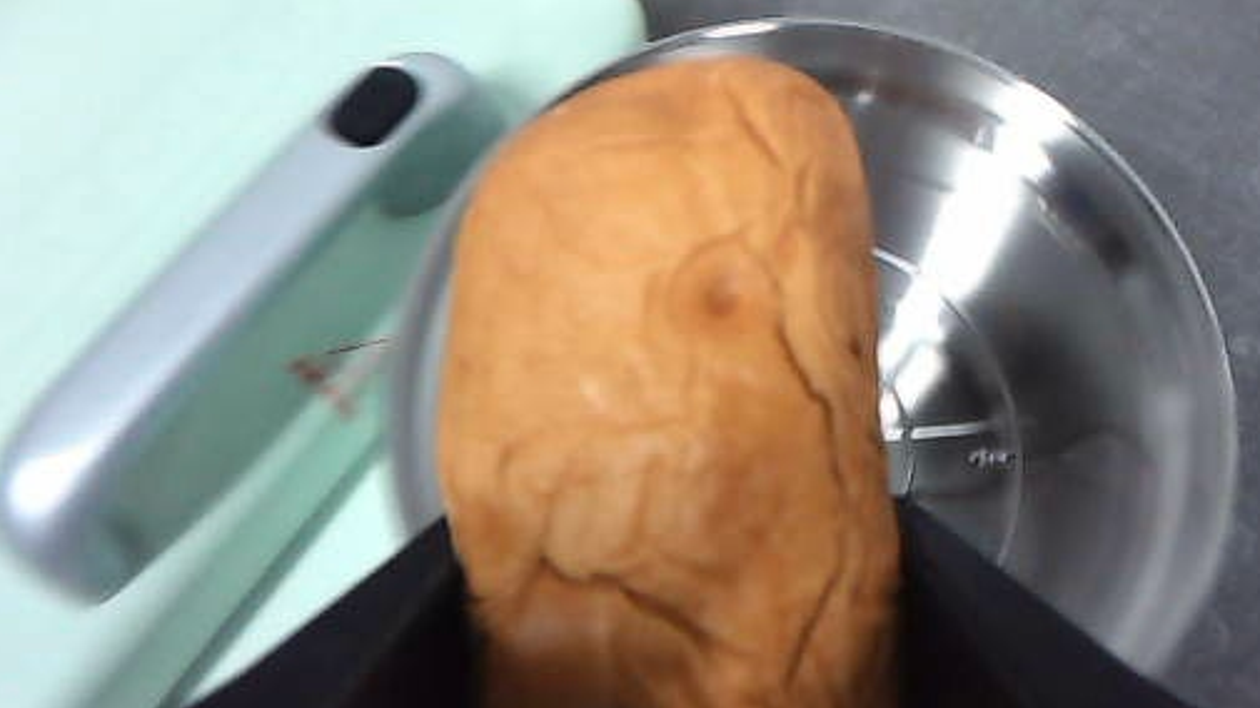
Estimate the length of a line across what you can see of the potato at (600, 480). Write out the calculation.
Physical size ≈ 4.4 cm
Edges: (442, 494), (884, 456)
Size in pixels = √((884 − 442)² + (494 − 456)²) = 444 px
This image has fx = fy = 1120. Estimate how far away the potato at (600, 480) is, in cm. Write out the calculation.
Distance from the camera = focal length × physical size ÷ size in pixels = 1120 × 4.4 ÷ 444 = 11.1 cm
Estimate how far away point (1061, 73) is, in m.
0.404
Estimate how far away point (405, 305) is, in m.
0.214
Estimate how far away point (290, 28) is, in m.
0.306
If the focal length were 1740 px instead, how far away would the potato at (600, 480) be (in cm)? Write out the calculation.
Distance from the camera = focal length × physical size ÷ size in pixels = 1740 × 4.4 ÷ 444 = 17.2 cm
